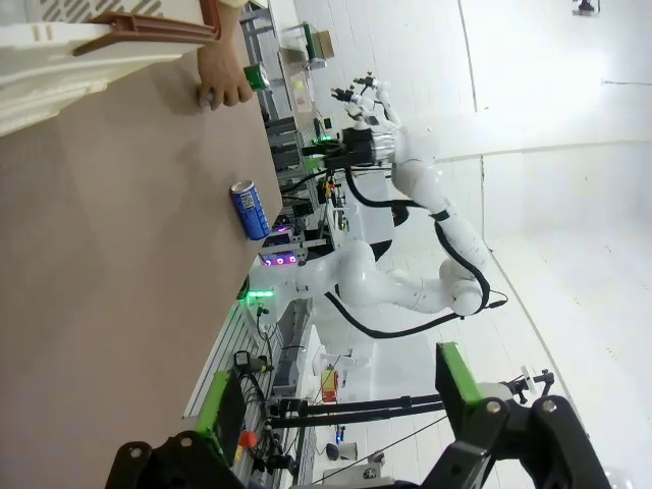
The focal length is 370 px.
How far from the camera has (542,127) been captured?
11.954 ft

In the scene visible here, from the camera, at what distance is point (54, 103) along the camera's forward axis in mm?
224

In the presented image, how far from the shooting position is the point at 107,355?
0.335 meters

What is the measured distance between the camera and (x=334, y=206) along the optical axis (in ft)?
9.074

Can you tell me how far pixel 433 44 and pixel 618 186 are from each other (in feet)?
10.389

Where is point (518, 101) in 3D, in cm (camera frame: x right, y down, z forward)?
(226.4, -172.0, 354.7)

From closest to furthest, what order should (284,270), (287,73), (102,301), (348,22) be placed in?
(102,301) → (284,270) → (287,73) → (348,22)

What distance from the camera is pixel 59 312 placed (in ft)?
0.901

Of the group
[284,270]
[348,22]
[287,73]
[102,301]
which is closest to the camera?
[102,301]

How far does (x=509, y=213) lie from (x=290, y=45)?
132.85 inches

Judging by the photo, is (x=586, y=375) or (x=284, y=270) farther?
(x=586, y=375)

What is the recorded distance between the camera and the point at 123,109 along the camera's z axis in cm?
41.8

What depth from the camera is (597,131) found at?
11.584 ft

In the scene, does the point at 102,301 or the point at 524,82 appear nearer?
the point at 102,301

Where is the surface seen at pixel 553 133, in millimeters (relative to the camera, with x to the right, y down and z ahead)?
(2809, -1419, 3652)

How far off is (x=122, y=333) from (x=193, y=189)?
295mm

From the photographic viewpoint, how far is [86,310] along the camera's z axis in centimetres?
31.5

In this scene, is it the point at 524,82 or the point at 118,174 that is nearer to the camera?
the point at 118,174

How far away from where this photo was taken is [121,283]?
0.391m

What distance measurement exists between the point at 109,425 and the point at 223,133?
1.983 ft

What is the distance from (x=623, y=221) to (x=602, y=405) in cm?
315.1

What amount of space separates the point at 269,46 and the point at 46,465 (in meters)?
3.726

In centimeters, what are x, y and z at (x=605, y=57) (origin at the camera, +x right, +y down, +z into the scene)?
(347.3, -236.2, 303.4)
